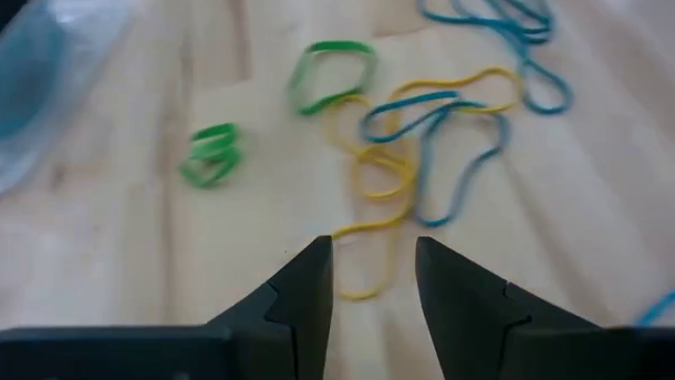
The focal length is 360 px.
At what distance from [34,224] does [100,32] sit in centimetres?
16.1

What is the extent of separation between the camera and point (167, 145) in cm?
22.5

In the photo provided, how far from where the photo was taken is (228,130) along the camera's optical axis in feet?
0.731

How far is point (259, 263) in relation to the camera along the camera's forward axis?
18.5cm

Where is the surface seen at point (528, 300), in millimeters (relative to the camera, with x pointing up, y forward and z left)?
(-21, 67, -36)

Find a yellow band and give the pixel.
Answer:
[366,226]

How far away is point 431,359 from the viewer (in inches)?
6.19

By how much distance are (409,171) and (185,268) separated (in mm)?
131

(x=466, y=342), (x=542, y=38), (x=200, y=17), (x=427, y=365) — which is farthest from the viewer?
(x=200, y=17)

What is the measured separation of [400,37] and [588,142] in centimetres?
13.6

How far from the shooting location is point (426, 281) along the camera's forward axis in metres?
0.094

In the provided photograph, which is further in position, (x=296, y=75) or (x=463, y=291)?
(x=296, y=75)

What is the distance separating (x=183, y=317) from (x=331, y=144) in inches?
4.75

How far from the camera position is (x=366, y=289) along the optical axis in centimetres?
17.4

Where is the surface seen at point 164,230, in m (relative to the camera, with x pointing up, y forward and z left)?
(-0.023, 0.198, 0.096)

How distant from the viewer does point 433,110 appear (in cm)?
21.6

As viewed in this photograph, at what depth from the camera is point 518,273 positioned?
0.557 feet

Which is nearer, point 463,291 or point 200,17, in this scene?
point 463,291
